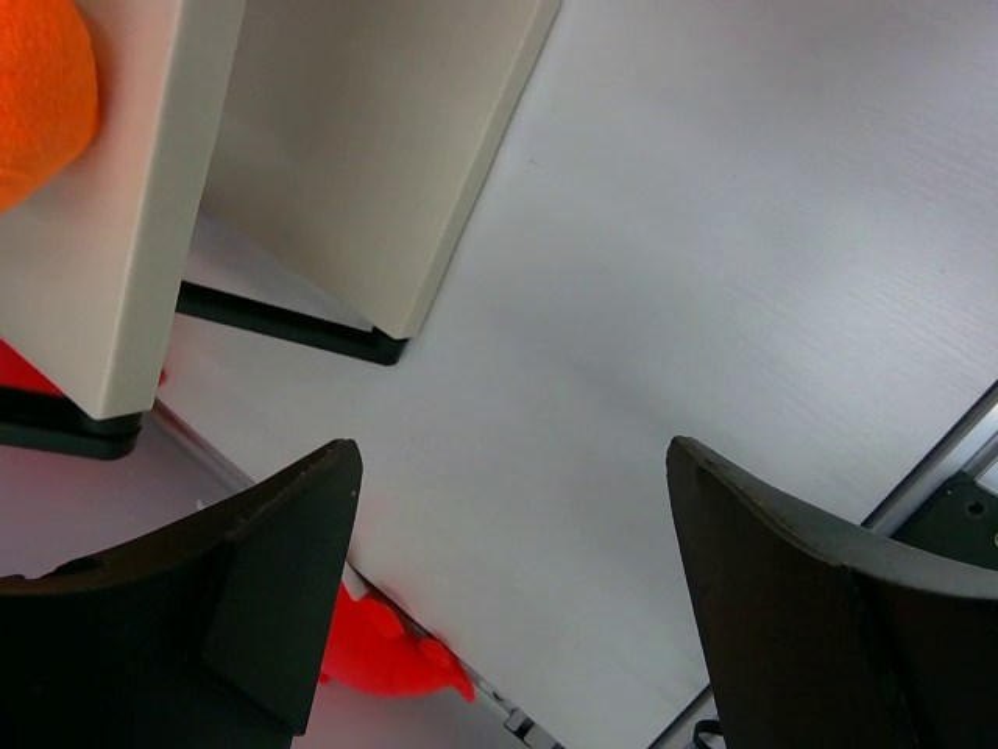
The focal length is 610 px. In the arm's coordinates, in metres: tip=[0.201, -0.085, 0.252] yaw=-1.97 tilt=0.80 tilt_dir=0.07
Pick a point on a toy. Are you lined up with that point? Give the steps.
Toy: pixel (50, 97)
Spot straight below the gripper: (685, 341)
Offset right in the picture ≈ -0.129 m
Offset up in the picture ≈ 0.091 m
Picture right, in the arm's axes = (cos(yaw), sin(yaw)) = (cos(-1.97), sin(-1.97)) = (-0.389, -0.921)
Picture up, in the arm's axes = (-sin(yaw), cos(yaw)) = (0.921, -0.389)
Move = offset right × picture right + offset up × picture up = -0.129 × (-0.389, -0.921) + 0.091 × (0.921, -0.389) = (0.134, 0.083) m
New position = tip + move = (0.201, -0.085) + (0.134, 0.083) = (0.335, -0.002) m
Length of the move = √(0.134² + 0.083²) = 0.158 m
Lined up (within 0.02 m)? 0.158 ≥ 0.02, so no
